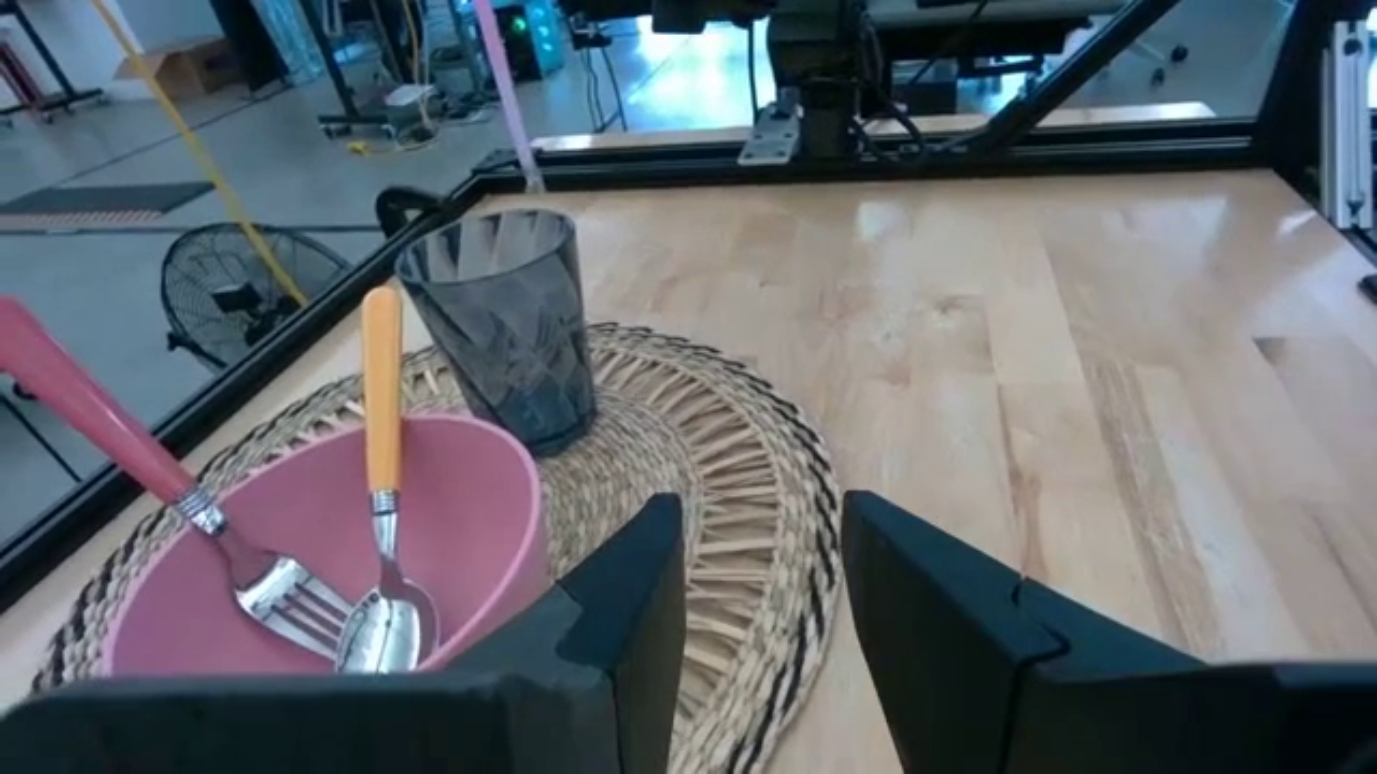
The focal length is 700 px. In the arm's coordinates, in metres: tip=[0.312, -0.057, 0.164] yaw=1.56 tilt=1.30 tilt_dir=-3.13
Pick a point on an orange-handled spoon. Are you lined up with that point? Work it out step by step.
Orange-handled spoon: pixel (381, 495)
Spot straight below the gripper: below the picture
Error right in the picture ≈ -0.149 m
Error up in the picture ≈ 0.133 m
Picture right, in the arm's axes = (cos(yaw), sin(yaw)) = (cos(1.56), sin(1.56)) = (0.011, 1.000)
Picture up, in the arm's axes = (-sin(yaw), cos(yaw)) = (-1.000, 0.011)
Move = error right * picture right + error up * picture up = -0.149 * (0.011, 1.000) + 0.133 * (-1.000, 0.011) = (-0.135, -0.148) m
New position = tip + move = (0.312, -0.057) + (-0.135, -0.148) = (0.177, -0.205) m
Length of the move = sqrt((-0.135)^2 + (-0.148)^2) = 0.200 m
Lined up (within 0.02 m)? 0.200 >= 0.02, so no
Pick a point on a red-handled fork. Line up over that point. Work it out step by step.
Red-handled fork: pixel (130, 461)
Spot straight below the gripper: below the picture
Error right in the picture ≈ -0.227 m
Error up in the picture ≈ 0.118 m
Picture right, in the arm's axes = (cos(yaw), sin(yaw)) = (cos(1.56), sin(1.56)) = (0.011, 1.000)
Picture up, in the arm's axes = (-sin(yaw), cos(yaw)) = (-1.000, 0.011)
Move = error right * picture right + error up * picture up = -0.227 * (0.011, 1.000) + 0.118 * (-1.000, 0.011) = (-0.120, -0.226) m
New position = tip + move = (0.312, -0.057) + (-0.120, -0.226) = (0.192, -0.283) m
Length of the move = sqrt((-0.120)^2 + (-0.226)^2) = 0.256 m
Lined up before moving (within 0.02 m)? 0.256 >= 0.02, so no
